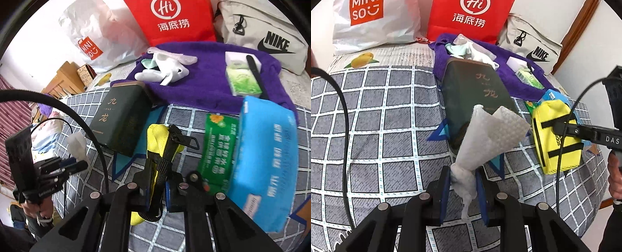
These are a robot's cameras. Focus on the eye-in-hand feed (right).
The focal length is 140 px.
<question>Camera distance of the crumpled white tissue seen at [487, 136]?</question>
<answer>9.5 centimeters</answer>
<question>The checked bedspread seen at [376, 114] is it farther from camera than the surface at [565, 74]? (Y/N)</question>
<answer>N</answer>
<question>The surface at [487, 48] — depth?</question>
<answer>38.2 centimeters</answer>
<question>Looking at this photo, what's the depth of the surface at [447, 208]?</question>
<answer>12.0 centimeters</answer>
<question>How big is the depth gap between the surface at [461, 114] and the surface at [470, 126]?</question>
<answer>4.7 centimeters</answer>
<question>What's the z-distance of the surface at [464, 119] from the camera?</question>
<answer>13.9 centimeters</answer>
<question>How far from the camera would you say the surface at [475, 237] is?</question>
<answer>10.7 centimeters</answer>
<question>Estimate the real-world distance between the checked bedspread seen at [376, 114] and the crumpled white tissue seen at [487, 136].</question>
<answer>15.6 centimeters</answer>
